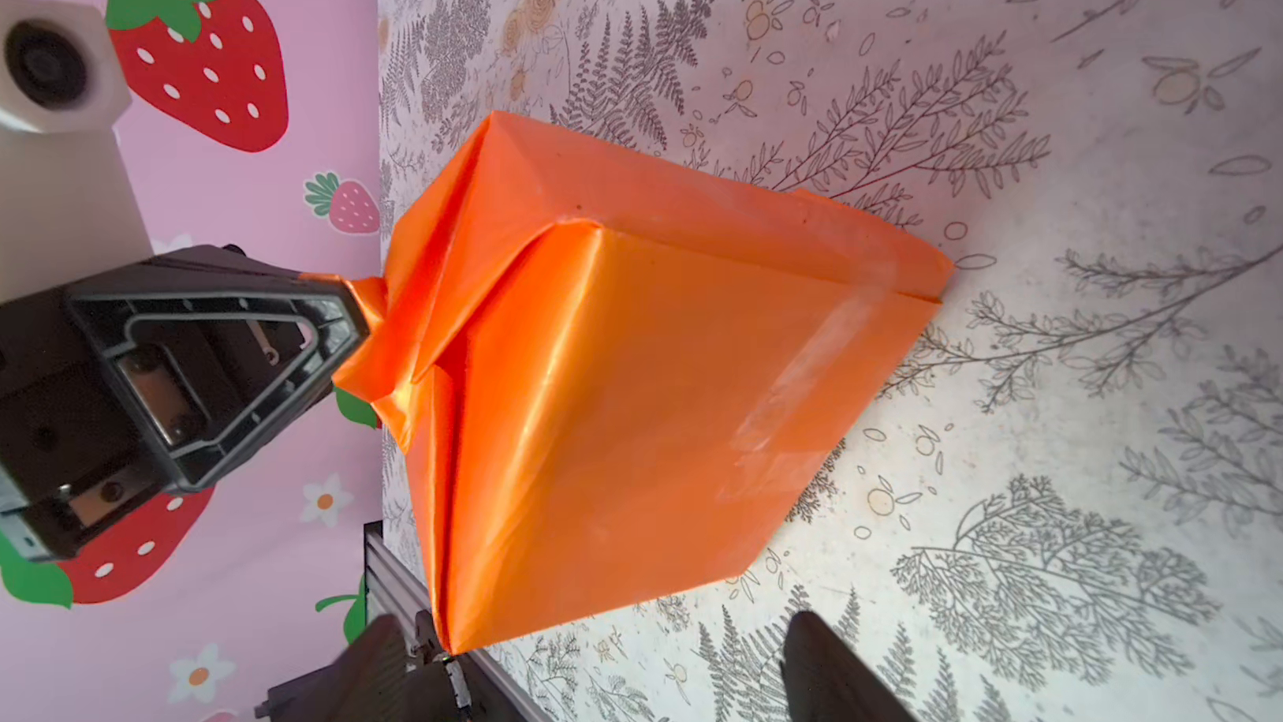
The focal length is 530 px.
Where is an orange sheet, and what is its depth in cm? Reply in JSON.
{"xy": [639, 326], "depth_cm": 10.9}
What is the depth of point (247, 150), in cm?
62.6
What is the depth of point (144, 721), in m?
0.581
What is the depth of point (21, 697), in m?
0.524
